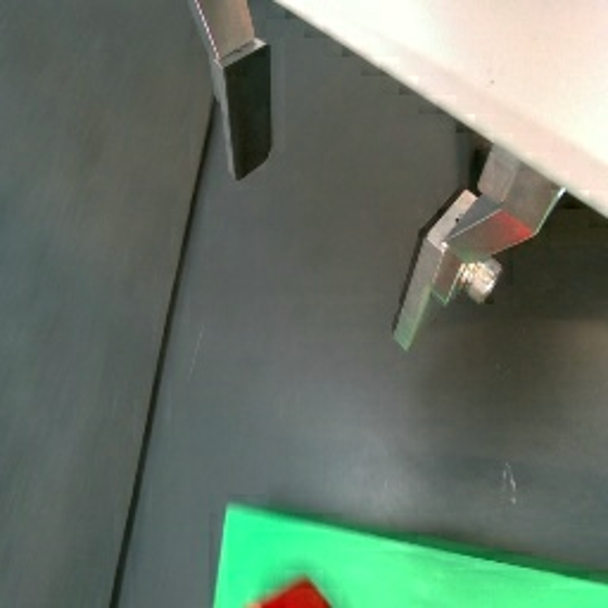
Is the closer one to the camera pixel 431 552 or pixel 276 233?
pixel 431 552

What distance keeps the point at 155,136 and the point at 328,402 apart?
0.211 metres

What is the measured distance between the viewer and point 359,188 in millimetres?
267

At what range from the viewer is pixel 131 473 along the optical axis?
254 millimetres

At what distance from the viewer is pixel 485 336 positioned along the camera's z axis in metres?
0.213

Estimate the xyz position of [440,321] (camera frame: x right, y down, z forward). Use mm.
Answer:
(86, 7, 224)

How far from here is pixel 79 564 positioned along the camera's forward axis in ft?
0.762

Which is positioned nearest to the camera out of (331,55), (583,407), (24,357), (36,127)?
(583,407)

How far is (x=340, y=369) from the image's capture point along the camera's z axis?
0.236 m

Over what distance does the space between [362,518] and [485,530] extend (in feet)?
0.208

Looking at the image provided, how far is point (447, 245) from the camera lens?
0.105m

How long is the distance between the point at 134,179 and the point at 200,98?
8.6cm

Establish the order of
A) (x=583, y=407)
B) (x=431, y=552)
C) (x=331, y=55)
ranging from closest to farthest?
(x=431, y=552), (x=583, y=407), (x=331, y=55)

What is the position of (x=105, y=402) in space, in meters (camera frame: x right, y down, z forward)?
(-0.131, 0.049, 0.254)

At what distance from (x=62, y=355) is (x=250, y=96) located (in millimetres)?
188

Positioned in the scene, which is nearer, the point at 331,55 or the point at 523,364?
the point at 523,364

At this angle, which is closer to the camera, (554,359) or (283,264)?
(554,359)

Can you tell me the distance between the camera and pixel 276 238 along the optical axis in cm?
27.9

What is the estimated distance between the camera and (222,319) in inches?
10.85

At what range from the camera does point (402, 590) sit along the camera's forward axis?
0.151 metres

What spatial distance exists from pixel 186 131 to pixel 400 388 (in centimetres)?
23.4

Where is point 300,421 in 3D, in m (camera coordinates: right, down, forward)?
(0.002, 0.055, 0.236)

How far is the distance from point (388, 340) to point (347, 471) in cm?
6.4
